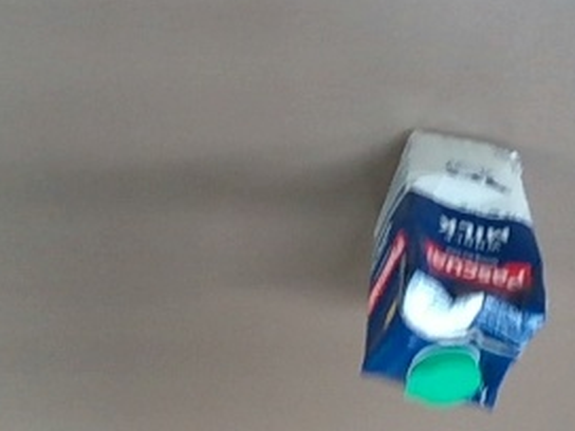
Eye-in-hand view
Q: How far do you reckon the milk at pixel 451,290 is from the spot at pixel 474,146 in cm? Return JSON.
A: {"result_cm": 17.6}
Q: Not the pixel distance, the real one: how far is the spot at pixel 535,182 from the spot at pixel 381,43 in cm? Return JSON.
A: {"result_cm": 13.9}
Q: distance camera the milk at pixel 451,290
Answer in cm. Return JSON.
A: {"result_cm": 35.9}
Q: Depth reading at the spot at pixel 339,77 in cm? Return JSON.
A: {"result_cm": 52.7}
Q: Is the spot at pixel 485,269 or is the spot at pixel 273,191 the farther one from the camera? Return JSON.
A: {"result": "spot at pixel 273,191"}
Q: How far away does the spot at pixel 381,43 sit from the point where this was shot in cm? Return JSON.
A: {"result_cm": 51.8}
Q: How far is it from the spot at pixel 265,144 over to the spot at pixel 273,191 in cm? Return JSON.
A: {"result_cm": 3.3}
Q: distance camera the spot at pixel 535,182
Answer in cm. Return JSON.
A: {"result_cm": 53.7}
